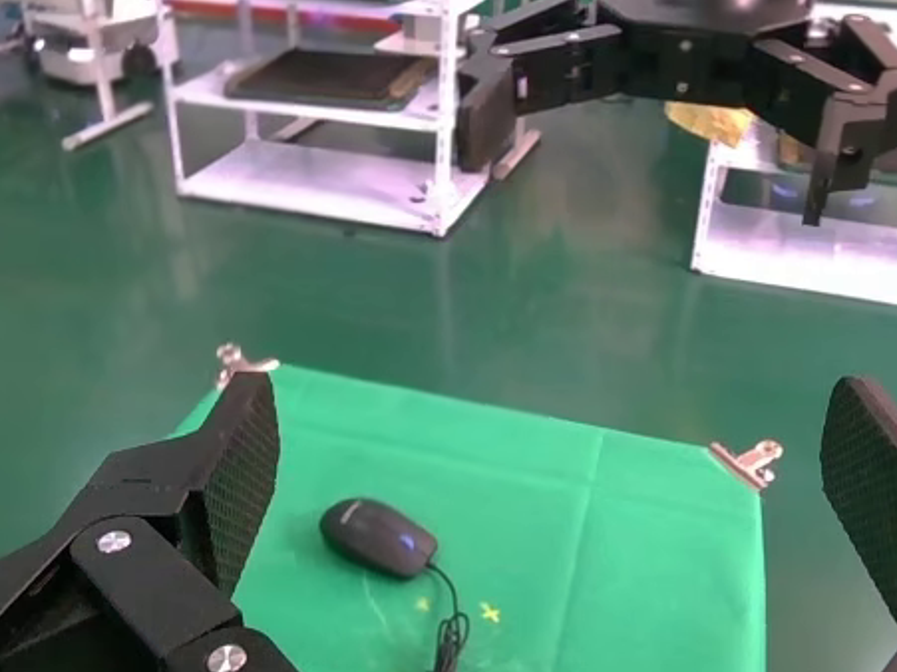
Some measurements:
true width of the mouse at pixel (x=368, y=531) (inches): 2
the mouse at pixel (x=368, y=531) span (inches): 4
